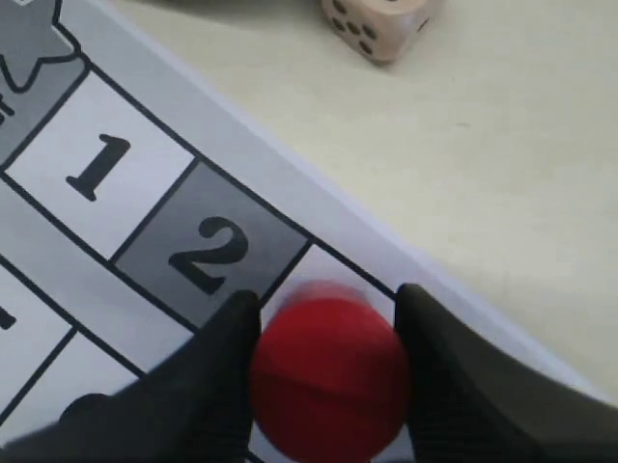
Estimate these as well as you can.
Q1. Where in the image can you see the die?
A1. (377, 25)

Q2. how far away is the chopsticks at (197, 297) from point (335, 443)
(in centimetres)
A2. no chopsticks in this image

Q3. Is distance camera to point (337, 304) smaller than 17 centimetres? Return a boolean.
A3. true

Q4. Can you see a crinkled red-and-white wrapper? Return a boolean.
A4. false

